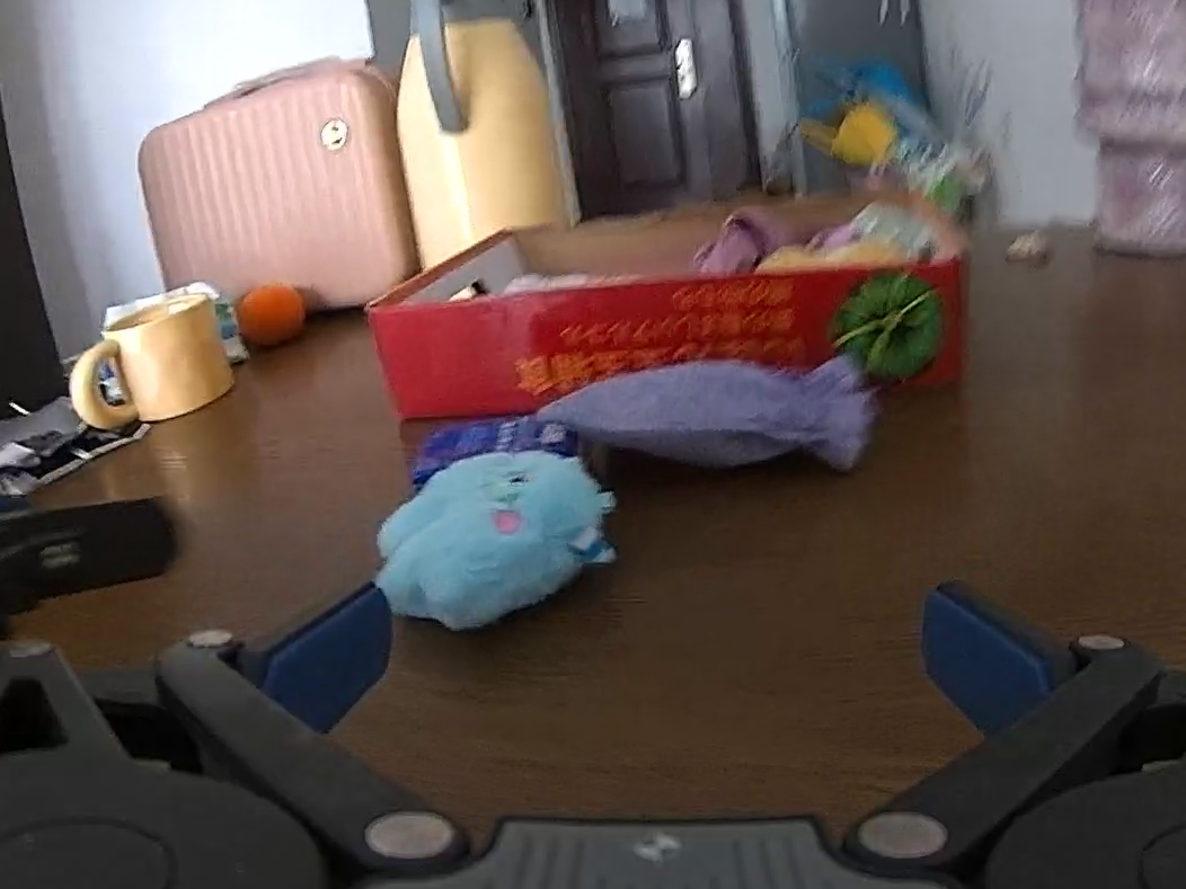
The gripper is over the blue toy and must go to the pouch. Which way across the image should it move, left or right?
Right.
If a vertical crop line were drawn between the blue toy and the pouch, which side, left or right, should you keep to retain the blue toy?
Left.
